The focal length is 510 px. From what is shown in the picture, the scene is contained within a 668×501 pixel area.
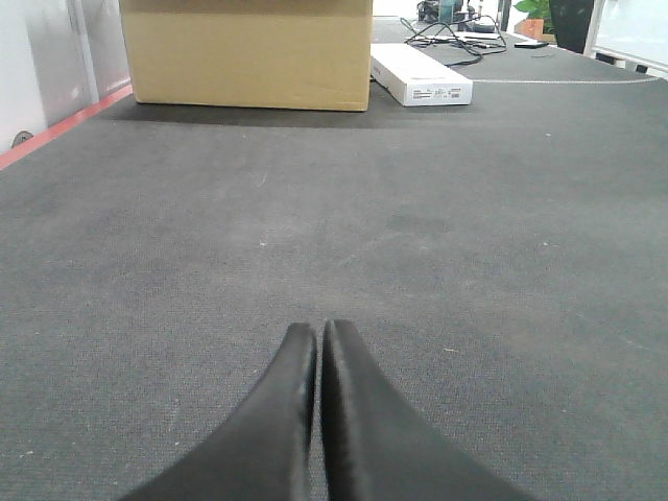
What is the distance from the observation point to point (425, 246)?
1.664ft

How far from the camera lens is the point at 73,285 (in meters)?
0.436

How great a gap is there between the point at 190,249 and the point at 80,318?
0.125m

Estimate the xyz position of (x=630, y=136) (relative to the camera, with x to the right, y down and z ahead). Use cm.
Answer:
(51.0, -15.1, 86.2)

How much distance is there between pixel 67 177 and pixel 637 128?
0.913 m

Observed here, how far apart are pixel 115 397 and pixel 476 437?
22.0 centimetres

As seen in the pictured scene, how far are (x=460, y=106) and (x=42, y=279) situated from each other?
0.845 m

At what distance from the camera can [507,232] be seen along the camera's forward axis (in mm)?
538

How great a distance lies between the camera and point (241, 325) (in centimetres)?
39.0

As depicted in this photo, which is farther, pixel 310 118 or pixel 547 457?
pixel 310 118

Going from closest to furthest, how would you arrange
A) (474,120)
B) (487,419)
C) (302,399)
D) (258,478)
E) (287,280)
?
(258,478) → (302,399) → (487,419) → (287,280) → (474,120)

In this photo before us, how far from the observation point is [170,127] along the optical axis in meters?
0.879

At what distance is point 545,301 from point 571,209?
21.2 centimetres

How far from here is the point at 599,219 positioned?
22.36 inches

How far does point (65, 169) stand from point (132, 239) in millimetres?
249

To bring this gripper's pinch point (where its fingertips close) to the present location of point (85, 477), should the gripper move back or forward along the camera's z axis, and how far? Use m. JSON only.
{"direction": "forward", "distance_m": 0.153}

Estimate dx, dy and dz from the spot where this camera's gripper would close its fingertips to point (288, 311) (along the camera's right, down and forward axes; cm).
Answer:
(-2.8, 3.6, 28.5)

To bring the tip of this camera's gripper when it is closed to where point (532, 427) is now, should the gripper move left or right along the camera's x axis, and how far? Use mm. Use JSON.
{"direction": "right", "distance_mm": 124}

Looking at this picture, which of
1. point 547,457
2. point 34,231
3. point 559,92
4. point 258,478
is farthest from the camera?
point 559,92

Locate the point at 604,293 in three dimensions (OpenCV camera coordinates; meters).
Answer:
(0.236, 0.056, 0.436)

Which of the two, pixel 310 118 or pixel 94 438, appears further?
pixel 310 118

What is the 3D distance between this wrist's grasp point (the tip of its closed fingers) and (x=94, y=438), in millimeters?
236

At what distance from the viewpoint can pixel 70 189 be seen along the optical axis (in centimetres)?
62.7

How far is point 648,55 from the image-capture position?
1.425 meters

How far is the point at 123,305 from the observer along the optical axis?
0.412 m

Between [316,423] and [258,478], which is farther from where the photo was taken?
[316,423]

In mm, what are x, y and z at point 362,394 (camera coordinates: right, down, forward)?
(6, 27, 85)
